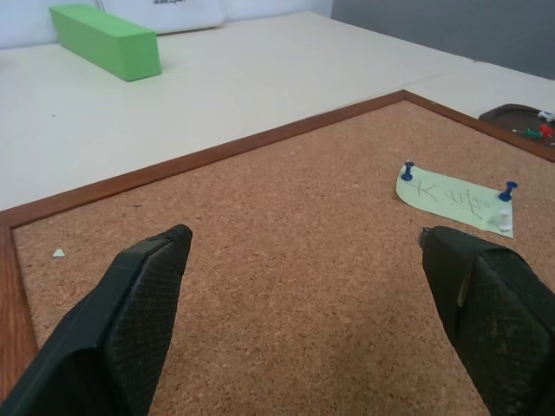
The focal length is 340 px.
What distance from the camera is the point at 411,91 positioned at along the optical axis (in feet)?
1.356

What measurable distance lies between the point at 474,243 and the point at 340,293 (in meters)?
0.092

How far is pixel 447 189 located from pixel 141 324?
8.69 inches

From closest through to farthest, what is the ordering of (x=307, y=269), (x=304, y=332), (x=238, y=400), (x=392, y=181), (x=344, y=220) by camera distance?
(x=238, y=400), (x=304, y=332), (x=307, y=269), (x=344, y=220), (x=392, y=181)

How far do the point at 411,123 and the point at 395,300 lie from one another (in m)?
0.205

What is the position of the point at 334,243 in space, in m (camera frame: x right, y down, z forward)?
(0.032, 0.019, 0.188)

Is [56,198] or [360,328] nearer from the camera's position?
[360,328]

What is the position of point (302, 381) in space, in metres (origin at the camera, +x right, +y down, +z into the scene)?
(0.010, 0.066, 0.130)

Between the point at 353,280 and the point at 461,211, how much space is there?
3.83 inches

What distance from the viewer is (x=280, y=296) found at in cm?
16.0

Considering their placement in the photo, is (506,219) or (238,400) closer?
(238,400)

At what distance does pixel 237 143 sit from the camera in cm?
26.6

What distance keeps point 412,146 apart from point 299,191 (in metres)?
0.118

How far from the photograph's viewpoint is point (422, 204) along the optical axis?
21.8 cm

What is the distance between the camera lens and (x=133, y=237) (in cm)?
18.7

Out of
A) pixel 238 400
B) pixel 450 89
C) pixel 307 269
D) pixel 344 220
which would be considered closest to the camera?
pixel 238 400

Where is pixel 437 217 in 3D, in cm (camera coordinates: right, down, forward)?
(9.9, 0.5, 21.0)

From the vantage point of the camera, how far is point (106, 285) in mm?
67

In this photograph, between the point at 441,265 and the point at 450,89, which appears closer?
the point at 441,265

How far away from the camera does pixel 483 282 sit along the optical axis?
0.232 ft

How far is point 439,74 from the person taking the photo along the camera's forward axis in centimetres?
47.3

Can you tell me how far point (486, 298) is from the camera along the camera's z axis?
6.9 centimetres

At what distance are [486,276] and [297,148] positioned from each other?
0.685ft
